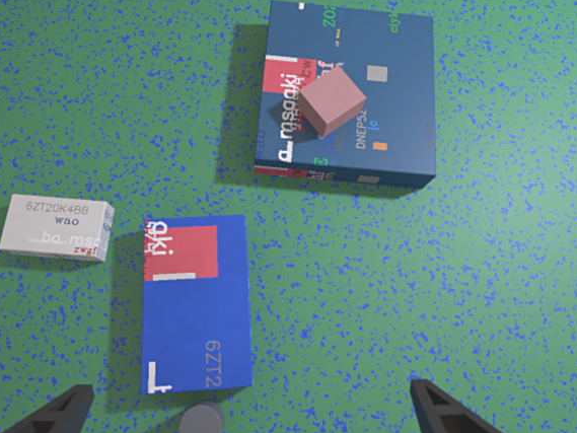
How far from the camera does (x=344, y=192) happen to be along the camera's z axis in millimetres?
393

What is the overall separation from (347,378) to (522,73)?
12.92 inches

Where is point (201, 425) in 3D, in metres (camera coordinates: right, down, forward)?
(-0.058, 0.140, 0.307)

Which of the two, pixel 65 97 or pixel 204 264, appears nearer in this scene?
pixel 204 264

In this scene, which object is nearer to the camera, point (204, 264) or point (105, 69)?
point (204, 264)

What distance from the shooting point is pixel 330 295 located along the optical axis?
0.369 metres

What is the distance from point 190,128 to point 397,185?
0.187 metres

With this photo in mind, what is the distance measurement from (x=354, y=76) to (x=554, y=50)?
0.714 ft

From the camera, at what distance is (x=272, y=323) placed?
14.16 inches

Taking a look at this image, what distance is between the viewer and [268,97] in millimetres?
375

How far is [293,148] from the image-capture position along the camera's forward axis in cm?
36.4

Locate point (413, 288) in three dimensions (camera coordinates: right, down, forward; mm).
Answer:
(102, 59, 375)

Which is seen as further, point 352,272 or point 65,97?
point 65,97

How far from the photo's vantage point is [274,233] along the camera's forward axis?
37.9 cm

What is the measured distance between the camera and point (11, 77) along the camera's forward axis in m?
0.402

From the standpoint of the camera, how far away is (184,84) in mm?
411

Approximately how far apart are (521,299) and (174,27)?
0.390 metres

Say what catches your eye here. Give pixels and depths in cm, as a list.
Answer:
- cylinder (201, 426): 30.7 cm
- box (196, 305): 33.4 cm
- block (330, 100): 35.1 cm
